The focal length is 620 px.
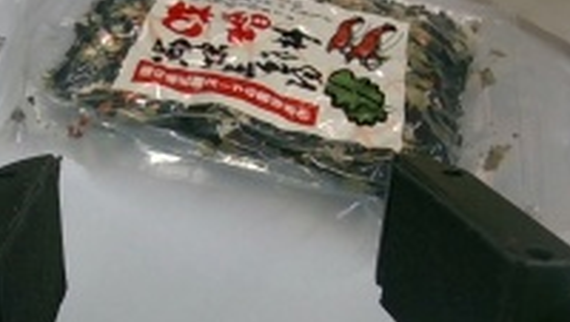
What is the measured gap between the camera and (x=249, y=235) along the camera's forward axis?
9.04 inches

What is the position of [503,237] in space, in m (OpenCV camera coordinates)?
(0.028, 0.010, 0.086)

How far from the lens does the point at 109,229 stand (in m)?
0.218

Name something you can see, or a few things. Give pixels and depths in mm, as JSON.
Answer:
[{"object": "packet", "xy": [252, 61], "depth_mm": 275}]

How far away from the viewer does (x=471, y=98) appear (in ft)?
0.964

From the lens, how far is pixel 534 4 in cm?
35.2

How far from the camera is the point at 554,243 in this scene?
8.6cm

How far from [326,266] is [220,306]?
43mm

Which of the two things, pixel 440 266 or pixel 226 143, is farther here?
pixel 226 143

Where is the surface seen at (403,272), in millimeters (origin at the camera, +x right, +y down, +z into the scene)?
(19, 19, 106)

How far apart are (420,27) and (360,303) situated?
161mm

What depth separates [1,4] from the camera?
0.296m

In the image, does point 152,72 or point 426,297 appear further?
point 152,72

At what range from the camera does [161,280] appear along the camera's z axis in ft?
0.681

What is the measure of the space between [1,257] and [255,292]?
5.76 inches

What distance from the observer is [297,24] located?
302 millimetres

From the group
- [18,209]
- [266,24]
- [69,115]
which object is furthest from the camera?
[266,24]

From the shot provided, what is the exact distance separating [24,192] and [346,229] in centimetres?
16.5
